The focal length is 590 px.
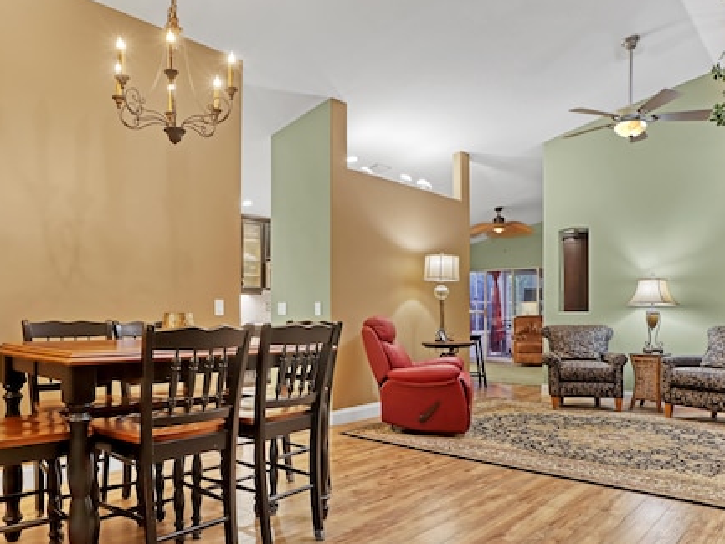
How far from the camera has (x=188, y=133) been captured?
433cm

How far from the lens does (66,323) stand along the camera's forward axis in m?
3.11

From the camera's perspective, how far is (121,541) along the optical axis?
2636mm

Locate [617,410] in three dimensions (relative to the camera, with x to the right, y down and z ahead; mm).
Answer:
(2595, 1424, 6110)

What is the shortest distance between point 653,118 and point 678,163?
2.13 metres

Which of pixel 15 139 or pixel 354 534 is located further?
pixel 15 139

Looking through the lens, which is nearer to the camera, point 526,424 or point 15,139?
point 15,139

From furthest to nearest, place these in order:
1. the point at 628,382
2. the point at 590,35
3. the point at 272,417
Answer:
1. the point at 628,382
2. the point at 590,35
3. the point at 272,417

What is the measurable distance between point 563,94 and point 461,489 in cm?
450

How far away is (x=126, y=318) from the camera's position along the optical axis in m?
3.93

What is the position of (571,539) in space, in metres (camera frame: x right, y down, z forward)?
(0.96, 1.23, 2.72)

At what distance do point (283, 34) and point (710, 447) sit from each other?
4.48 metres

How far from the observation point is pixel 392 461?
4.07 m

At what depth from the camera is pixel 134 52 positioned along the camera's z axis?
4040 millimetres

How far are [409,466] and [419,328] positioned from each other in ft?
9.09

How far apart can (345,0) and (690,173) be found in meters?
4.68

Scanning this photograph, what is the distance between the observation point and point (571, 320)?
25.1 ft

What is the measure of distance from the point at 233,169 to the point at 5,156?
1.61m

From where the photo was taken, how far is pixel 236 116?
464 centimetres

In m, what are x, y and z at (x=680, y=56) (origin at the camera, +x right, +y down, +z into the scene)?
(3.15, -2.14, 6.04)

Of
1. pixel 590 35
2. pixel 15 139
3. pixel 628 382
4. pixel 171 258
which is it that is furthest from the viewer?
pixel 628 382

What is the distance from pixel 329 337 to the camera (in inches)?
107
